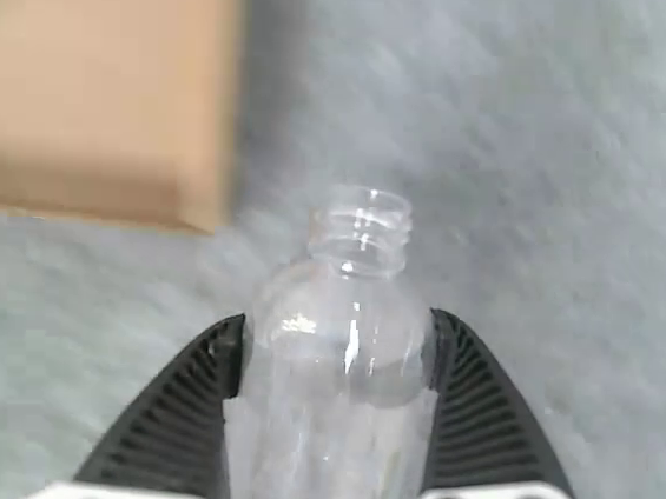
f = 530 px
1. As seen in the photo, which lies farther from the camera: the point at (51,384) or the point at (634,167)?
The point at (634,167) is farther.
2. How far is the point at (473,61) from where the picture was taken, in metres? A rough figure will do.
Looks like 0.25 m.
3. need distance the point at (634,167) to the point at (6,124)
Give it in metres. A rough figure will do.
About 0.28 m apart.
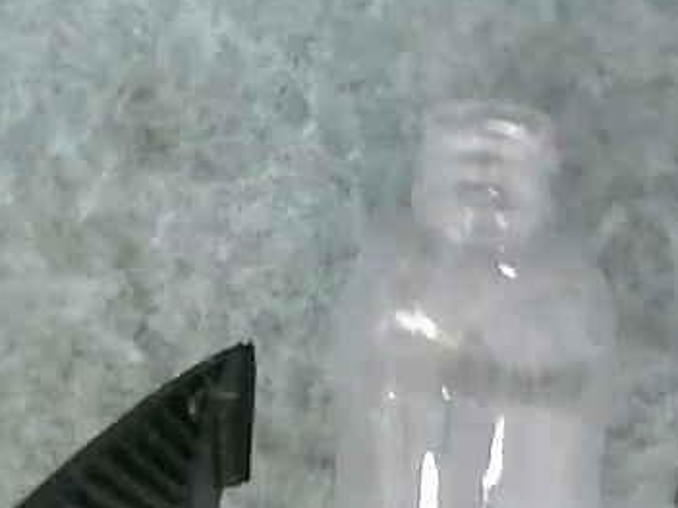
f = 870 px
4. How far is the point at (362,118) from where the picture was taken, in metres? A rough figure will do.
Looks like 0.14 m.
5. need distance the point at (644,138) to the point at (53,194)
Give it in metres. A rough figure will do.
About 0.10 m apart.
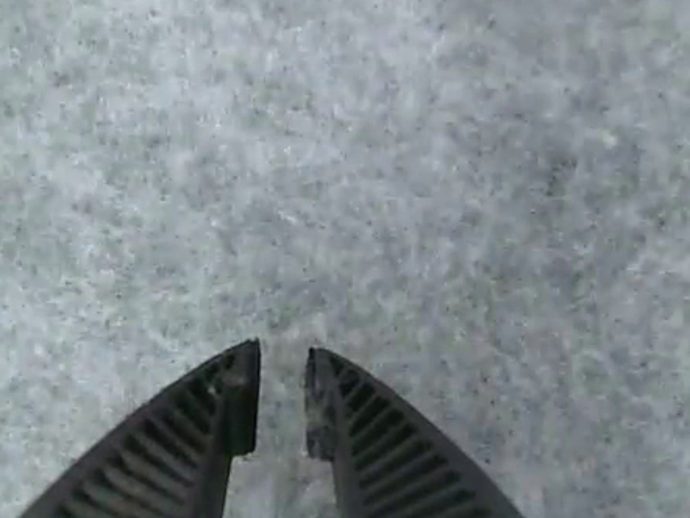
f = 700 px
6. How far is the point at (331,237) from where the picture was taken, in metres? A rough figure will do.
Looks like 0.16 m.
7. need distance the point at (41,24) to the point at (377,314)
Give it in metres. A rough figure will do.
About 0.11 m apart.
